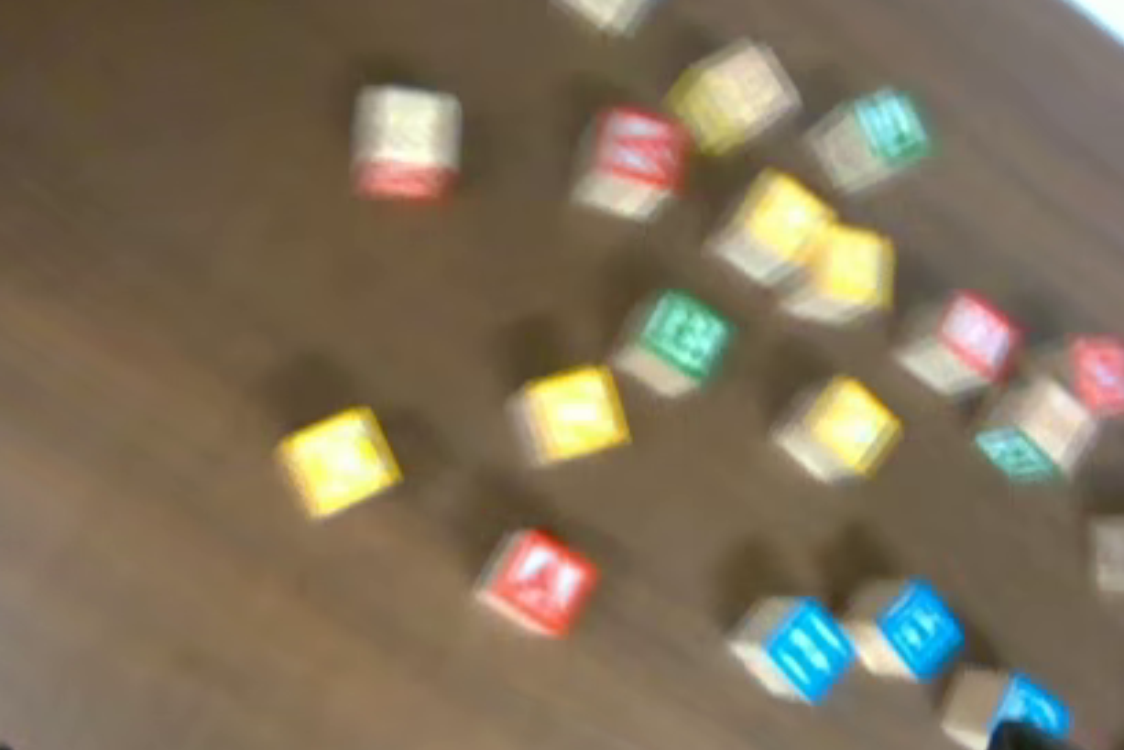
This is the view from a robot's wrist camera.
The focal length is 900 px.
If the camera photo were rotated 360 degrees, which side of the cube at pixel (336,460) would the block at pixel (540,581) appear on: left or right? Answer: Right
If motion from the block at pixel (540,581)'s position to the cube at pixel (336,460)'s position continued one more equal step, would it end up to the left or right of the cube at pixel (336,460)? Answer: Left
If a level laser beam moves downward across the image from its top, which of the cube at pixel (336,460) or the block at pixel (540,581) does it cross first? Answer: The cube
